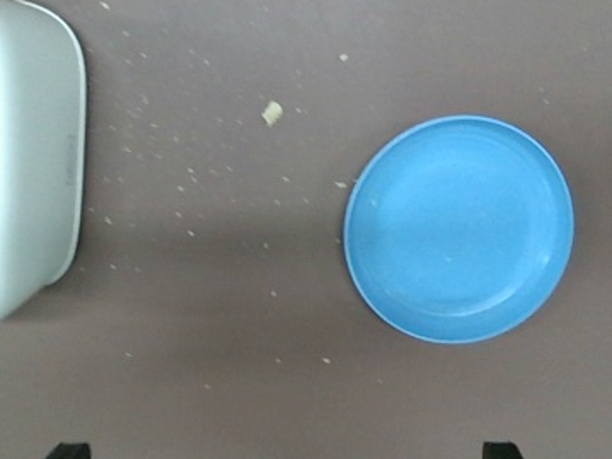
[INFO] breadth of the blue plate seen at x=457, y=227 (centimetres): 20
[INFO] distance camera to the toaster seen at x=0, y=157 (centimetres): 39
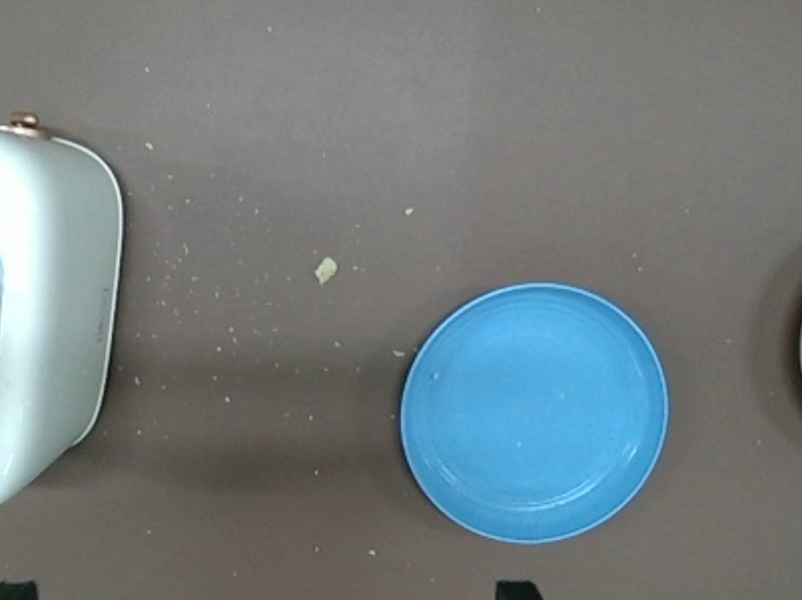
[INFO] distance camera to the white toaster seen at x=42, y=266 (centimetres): 43
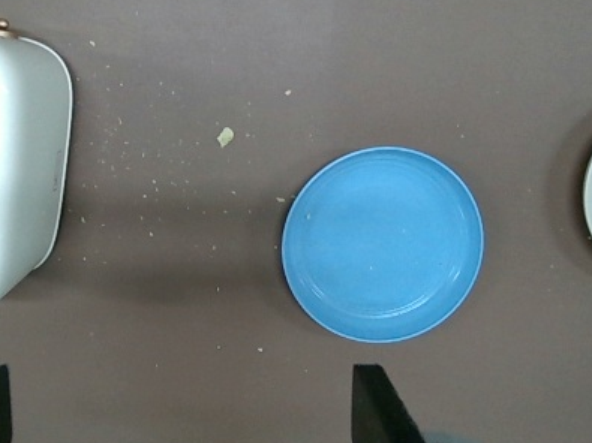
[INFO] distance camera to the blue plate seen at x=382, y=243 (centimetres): 59
